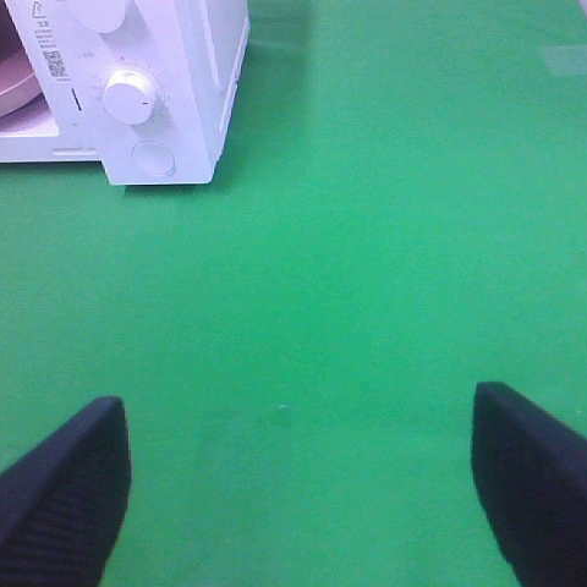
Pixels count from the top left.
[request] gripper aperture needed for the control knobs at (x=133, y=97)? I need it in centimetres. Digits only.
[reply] 3.6
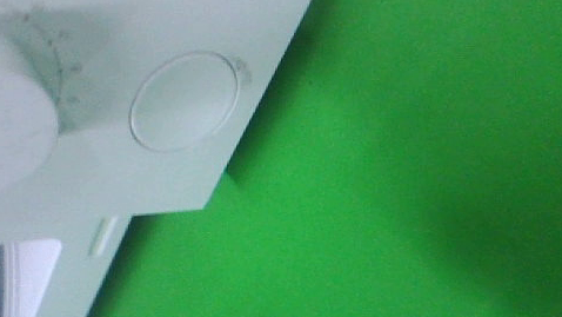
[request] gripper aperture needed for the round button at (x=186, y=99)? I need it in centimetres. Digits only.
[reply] 3.3
